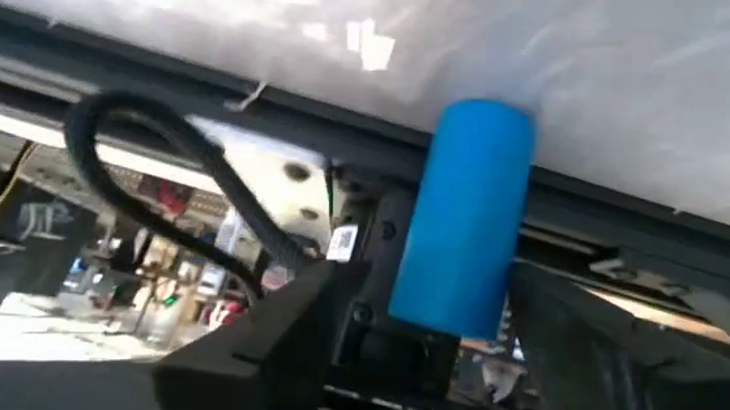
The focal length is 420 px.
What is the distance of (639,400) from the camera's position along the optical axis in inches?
2.38

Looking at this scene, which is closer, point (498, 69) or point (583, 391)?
point (583, 391)

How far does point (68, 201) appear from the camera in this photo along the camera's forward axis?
3.971 meters

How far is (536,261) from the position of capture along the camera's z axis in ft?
0.547

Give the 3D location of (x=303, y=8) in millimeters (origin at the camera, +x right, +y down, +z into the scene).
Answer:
(-15, -48, 103)

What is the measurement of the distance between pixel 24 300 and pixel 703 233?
455.0 centimetres

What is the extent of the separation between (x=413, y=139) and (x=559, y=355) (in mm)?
81

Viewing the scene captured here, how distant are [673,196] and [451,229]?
0.274 feet

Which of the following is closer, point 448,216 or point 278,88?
point 448,216

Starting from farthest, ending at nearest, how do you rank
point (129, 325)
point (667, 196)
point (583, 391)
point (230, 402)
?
point (129, 325) > point (667, 196) > point (583, 391) > point (230, 402)

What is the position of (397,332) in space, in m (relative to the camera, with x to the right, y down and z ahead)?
(0.010, 0.038, 0.126)

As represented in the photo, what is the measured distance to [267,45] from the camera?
0.400 ft

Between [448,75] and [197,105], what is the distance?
0.081 metres

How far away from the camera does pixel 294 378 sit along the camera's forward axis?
71 millimetres

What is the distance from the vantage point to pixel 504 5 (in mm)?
84

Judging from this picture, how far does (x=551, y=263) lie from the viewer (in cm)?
16.6

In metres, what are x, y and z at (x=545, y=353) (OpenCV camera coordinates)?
(0.039, 0.032, 0.090)

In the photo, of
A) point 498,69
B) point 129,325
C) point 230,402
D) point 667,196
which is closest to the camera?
point 230,402

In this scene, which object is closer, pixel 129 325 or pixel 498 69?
pixel 498 69

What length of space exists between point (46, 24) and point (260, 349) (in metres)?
0.147

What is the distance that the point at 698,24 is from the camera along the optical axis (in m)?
0.074

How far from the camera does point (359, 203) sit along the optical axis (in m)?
0.162

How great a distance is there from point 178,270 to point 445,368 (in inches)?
190.90
